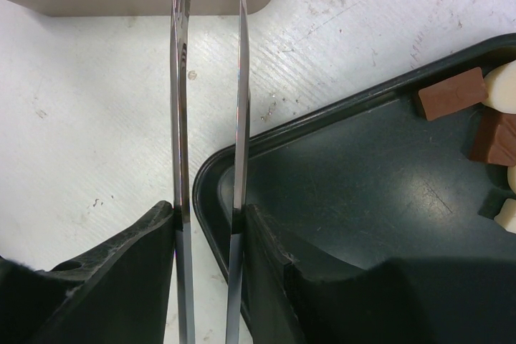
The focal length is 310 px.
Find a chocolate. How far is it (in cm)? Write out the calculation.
Position in the image: (461, 91)
Opposite edges: (447, 79), (459, 110)
Apparent size = sqrt((459 - 447)^2 + (110 - 79)^2) = 33 px
True size ≈ 2.1 cm
Distance = focal length * true size / apparent size = 310 * 2.1 / 33 = 19.7 cm
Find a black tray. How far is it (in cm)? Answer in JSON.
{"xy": [368, 185], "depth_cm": 22.5}
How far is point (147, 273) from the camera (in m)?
0.087
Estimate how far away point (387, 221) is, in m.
0.229
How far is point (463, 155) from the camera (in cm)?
21.2
